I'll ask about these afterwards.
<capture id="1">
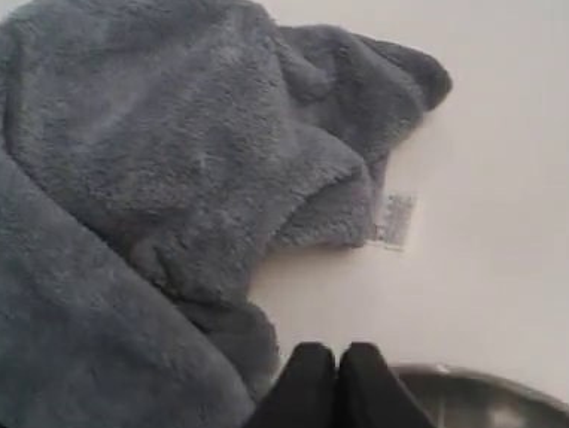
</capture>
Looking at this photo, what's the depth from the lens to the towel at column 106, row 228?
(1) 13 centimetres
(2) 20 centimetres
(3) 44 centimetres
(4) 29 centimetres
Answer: (4) 29 centimetres
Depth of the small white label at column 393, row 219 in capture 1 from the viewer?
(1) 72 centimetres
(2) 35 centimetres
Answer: (2) 35 centimetres
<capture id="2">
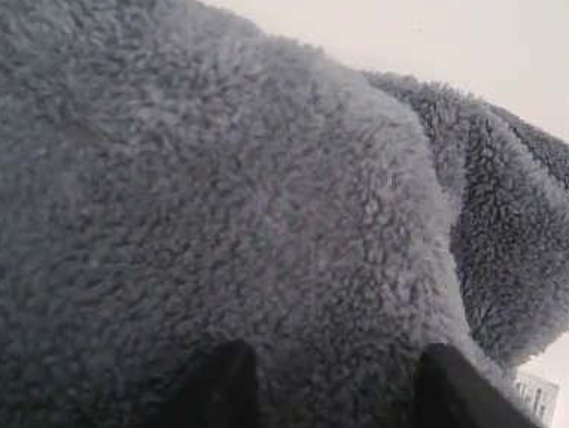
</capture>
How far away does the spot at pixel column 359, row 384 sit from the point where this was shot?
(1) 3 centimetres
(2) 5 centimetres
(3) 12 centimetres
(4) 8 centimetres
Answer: (3) 12 centimetres
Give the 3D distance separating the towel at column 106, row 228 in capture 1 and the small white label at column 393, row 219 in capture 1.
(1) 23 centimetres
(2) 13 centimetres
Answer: (2) 13 centimetres
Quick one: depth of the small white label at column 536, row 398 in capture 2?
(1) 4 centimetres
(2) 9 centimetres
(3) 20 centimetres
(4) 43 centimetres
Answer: (2) 9 centimetres
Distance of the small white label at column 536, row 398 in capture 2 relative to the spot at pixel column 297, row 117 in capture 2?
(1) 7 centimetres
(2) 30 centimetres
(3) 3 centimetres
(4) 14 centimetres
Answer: (1) 7 centimetres
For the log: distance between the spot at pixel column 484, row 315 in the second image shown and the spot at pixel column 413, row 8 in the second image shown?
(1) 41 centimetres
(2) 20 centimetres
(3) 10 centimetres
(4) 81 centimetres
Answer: (3) 10 centimetres
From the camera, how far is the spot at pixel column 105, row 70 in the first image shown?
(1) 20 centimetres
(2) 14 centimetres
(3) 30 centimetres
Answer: (3) 30 centimetres
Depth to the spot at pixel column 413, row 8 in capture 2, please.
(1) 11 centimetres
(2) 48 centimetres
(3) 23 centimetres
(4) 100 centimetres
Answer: (3) 23 centimetres
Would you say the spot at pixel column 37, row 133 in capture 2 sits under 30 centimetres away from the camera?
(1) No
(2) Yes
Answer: (2) Yes
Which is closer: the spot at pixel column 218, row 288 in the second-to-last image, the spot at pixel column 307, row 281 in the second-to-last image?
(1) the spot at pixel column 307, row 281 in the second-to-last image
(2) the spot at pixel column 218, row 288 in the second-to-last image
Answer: (2) the spot at pixel column 218, row 288 in the second-to-last image
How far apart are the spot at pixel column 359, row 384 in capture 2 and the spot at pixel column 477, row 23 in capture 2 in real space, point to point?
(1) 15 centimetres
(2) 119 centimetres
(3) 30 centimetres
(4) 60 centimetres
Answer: (1) 15 centimetres
